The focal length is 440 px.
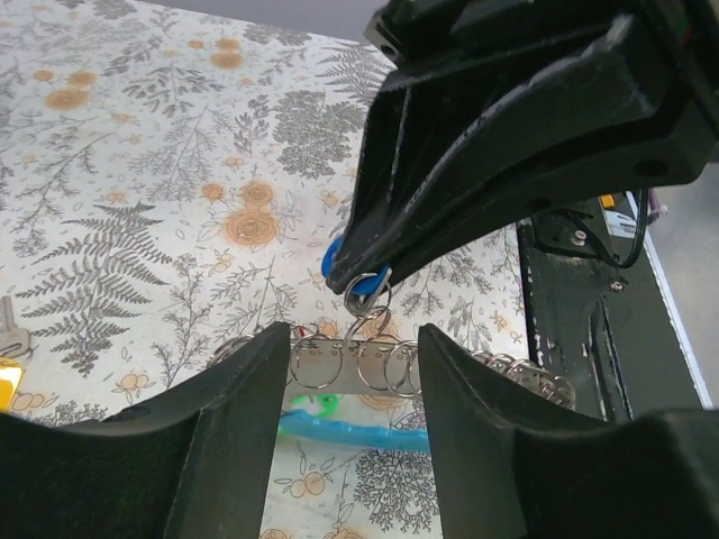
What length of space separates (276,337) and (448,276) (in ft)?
0.825

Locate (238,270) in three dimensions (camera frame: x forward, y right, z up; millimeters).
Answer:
(340, -96, 4)

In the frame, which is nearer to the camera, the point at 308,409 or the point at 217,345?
the point at 308,409

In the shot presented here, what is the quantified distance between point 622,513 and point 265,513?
0.242m

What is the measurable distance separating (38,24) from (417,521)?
673 mm

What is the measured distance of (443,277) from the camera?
0.360 m

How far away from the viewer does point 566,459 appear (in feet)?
0.153

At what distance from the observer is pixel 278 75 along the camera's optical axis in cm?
51.8

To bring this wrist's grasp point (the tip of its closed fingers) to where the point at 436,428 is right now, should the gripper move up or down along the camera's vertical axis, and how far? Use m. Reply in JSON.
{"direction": "down", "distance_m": 0.023}

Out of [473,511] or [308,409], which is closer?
[473,511]

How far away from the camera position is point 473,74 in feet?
0.409

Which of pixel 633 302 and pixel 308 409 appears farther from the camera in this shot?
pixel 633 302

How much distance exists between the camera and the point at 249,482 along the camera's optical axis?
0.322 ft

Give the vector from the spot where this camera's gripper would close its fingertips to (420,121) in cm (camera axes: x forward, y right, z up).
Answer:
(0.3, 2.4, 7.2)

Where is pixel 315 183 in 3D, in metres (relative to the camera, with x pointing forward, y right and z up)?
(0.411, -0.044, 0.086)

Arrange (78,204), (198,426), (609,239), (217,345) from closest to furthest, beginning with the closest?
(198,426), (217,345), (78,204), (609,239)

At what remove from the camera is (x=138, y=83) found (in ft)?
1.561

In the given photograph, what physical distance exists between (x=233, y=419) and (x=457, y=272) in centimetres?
30.1

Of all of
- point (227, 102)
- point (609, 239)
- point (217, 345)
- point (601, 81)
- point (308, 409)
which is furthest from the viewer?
point (227, 102)

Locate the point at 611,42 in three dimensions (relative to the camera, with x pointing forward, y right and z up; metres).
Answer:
(0.086, 0.050, 0.047)

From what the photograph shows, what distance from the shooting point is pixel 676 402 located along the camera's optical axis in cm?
30.9

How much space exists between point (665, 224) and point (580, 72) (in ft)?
1.393

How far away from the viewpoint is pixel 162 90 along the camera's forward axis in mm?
472

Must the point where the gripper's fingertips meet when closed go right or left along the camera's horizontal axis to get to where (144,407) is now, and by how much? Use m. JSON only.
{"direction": "left", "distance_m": 0.036}

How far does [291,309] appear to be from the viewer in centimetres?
32.4

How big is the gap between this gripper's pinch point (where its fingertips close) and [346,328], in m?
0.173

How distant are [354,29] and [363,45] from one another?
3.4 cm
